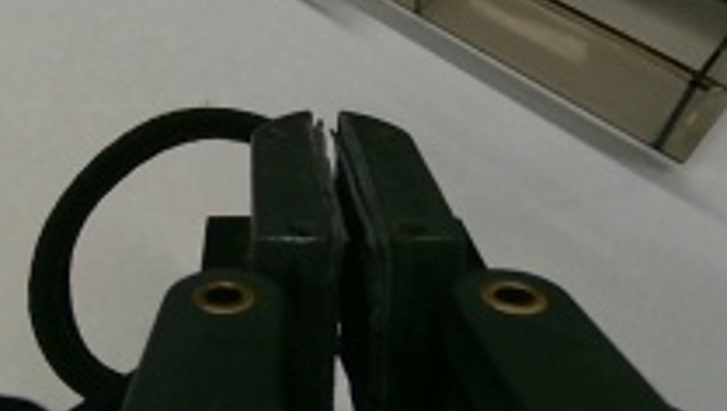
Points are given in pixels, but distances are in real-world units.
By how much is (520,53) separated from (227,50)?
0.082 metres

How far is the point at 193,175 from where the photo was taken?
0.197m

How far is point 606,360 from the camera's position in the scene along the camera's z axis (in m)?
0.066

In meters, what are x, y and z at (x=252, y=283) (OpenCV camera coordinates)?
(-0.011, 0.007, 0.073)

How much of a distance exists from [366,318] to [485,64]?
145mm

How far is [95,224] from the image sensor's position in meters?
0.190

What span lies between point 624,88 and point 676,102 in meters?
0.013

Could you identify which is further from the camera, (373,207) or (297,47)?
(297,47)

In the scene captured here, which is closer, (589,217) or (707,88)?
(707,88)

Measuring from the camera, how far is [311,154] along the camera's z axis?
94 mm

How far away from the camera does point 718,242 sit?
0.617ft

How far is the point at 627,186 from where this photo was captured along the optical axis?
0.195 m

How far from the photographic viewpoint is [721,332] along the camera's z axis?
0.178 metres

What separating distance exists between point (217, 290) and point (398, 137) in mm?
36

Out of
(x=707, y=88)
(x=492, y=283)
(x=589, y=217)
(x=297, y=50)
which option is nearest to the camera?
(x=492, y=283)

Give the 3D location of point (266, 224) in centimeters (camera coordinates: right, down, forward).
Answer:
(-1.0, 0.2, 7.9)

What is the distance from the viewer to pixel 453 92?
0.209 metres

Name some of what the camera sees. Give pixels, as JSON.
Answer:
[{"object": "black ring", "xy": [106, 231]}]
